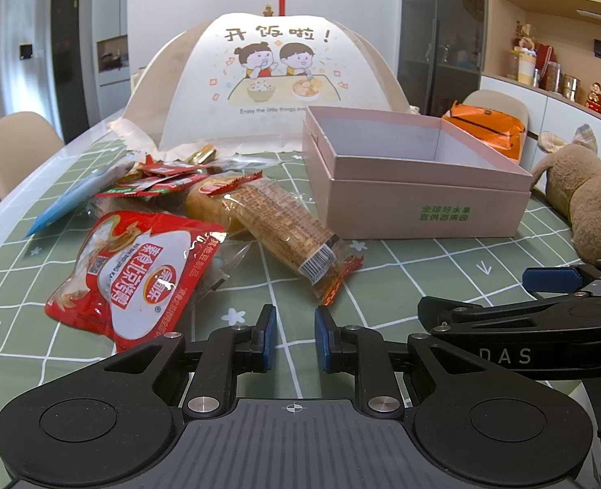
Query: Along the viewing direction, how far away is the surface at <191, 146>?
A) 39.8 centimetres
B) 18.5 centimetres
Result: A
Query: Need the camera-distance difference: the surface at <269, 392> minus the surface at <531, 323>.
A) 2.6 centimetres
B) 4.4 centimetres
C) 7.4 centimetres
Result: B
Query: How much distance separates the camera from the surface at <467, 215>?
A) 23.6 centimetres
B) 55.2 centimetres
C) 36.1 centimetres
D) 15.4 centimetres
Result: A
Query: Work out which of the surface at <225, 310> and the surface at <359, 50> is closer to the camera.
A) the surface at <359, 50>
B) the surface at <225, 310>
Result: B
Query: Along the viewing direction, how far away is the surface at <368, 26>?
A) 315.3 centimetres
B) 47.8 centimetres
C) 89.7 centimetres
D) 168.1 centimetres
Result: D
Query: Can you estimate how far the surface at <368, 26> is from the surface at <531, 323>?
A) 131.5 centimetres
B) 224.2 centimetres
Result: B
